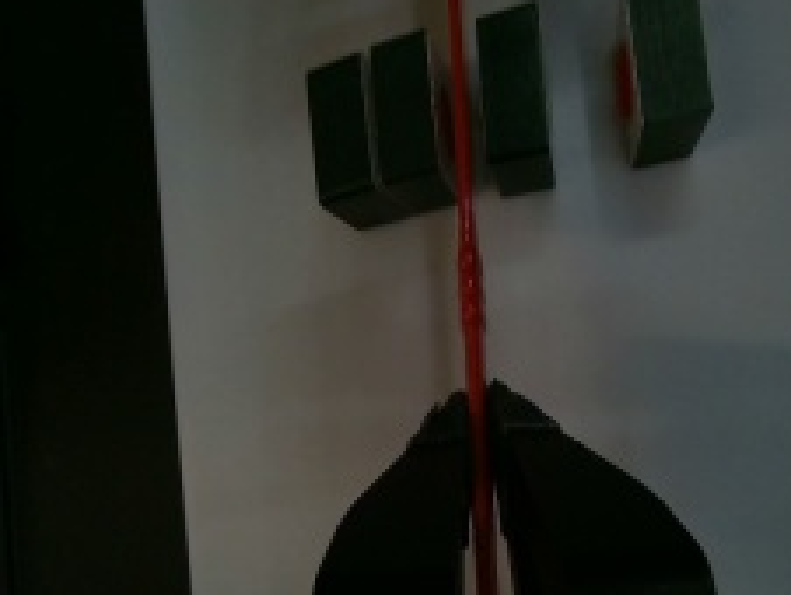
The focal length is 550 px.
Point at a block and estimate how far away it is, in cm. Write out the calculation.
Position in the image: (512, 68)
Endpoints: (485, 102), (548, 97)
Apparent size = sqrt((548 - 485)^2 + (102 - 97)^2) = 63 px
Actual size: about 2.0 cm
Depth = focal length * actual size / apparent size = 550 * 2.0 / 63 = 17.5 cm
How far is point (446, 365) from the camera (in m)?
0.214
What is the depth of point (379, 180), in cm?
18.2
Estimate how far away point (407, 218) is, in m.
0.219
